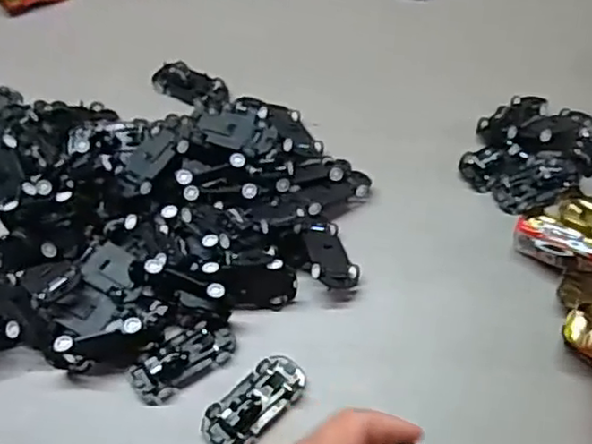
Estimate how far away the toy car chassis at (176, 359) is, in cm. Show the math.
Endpoints: (134, 391), (232, 328)
Real span ~ 7.0 cm
Apparent span = sqrt((232 - 134)**2 + (391 - 328)**2) = 117 px
Focal length ~ 630 px
Distance = focal length * real span / apparent span = 630 * 7.0 / 117 = 37.7 cm
